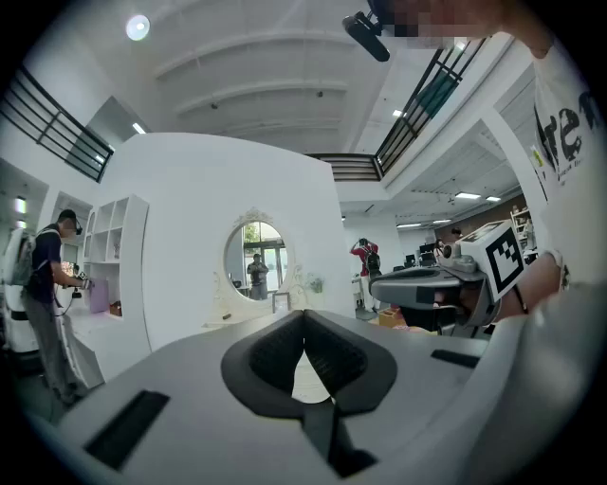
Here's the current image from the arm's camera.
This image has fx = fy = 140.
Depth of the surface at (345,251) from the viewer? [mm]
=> The surface at (345,251) sits about 1147 mm away.
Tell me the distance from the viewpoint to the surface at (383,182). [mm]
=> Close to 3211 mm.
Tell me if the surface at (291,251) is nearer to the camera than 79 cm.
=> No
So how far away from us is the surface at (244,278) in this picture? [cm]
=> That's 105 cm.
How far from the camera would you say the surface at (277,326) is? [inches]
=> 3 in or so.
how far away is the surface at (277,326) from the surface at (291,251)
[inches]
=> Around 39 in.
